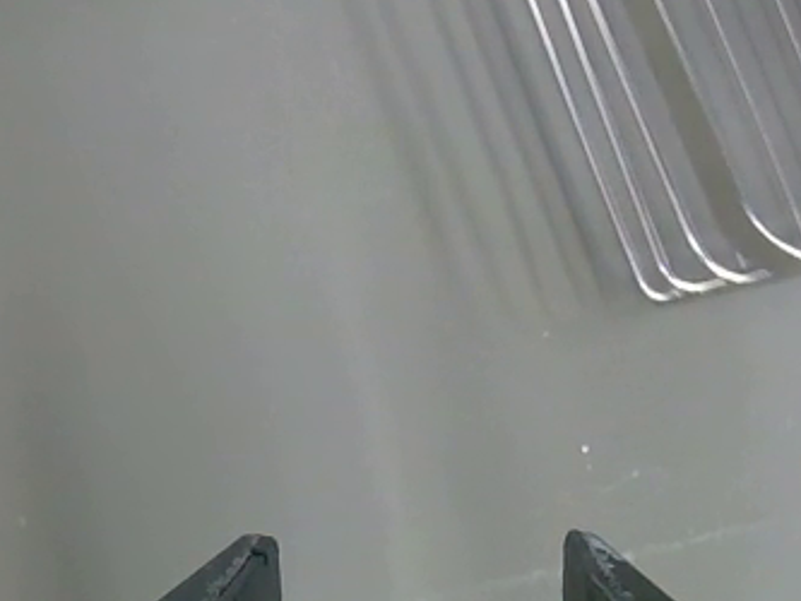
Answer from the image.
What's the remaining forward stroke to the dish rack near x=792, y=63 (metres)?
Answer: 0.287 m
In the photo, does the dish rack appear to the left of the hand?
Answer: No
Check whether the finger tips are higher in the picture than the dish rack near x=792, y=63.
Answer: No
